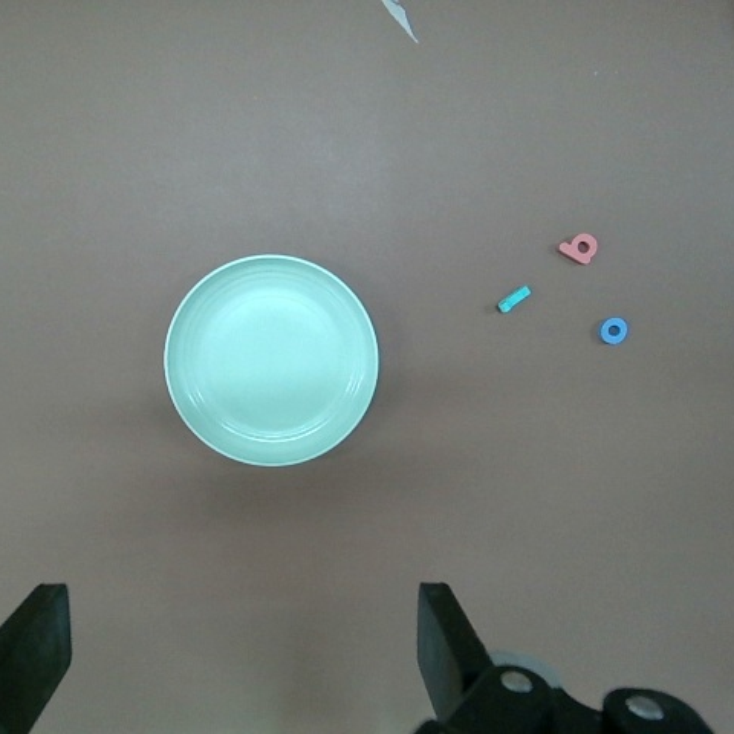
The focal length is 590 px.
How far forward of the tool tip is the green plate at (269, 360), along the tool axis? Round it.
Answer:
I'd say 16 inches.
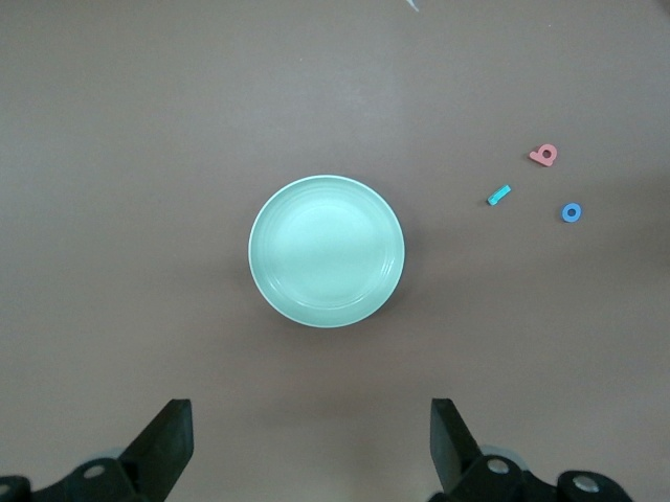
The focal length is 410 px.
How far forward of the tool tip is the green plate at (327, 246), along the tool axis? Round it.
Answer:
I'd say 15 inches.
